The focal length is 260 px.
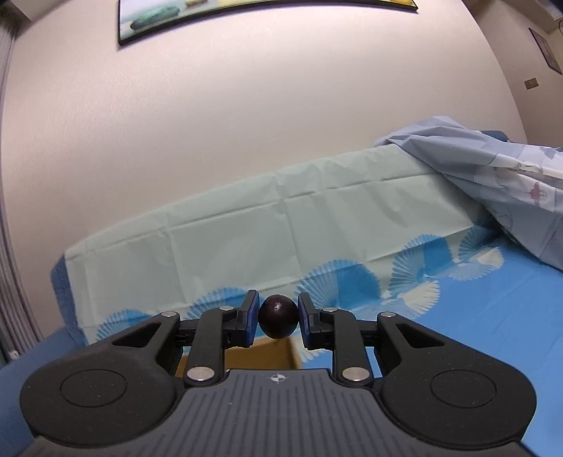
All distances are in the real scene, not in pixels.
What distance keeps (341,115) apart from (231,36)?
1.792 ft

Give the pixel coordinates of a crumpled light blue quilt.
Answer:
(493, 183)

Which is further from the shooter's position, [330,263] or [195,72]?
[195,72]

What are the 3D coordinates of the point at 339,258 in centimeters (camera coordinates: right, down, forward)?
(16.6, 6.1, 70.3)

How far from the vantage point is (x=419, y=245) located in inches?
28.35

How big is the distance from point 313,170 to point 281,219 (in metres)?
0.174

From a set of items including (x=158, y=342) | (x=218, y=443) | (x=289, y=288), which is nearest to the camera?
(x=218, y=443)

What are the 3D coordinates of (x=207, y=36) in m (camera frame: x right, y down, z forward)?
(-0.281, -0.795, 0.798)

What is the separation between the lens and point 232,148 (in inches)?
32.93

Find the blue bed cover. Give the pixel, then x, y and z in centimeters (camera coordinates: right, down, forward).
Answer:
[493,316], at (46.6, 17.5, 40.9)

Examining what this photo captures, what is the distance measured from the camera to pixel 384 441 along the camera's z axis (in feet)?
0.113

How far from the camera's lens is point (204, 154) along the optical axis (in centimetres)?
82.7

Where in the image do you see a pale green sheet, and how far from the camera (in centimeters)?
[281, 229], 70.7 centimeters

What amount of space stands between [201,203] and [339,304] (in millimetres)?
471

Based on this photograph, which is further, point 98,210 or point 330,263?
point 98,210

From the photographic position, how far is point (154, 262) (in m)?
0.670

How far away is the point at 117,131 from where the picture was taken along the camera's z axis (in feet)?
2.571

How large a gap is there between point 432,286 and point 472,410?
734mm

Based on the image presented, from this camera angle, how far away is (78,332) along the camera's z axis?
61.6cm

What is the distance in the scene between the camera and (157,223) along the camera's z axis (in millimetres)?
688
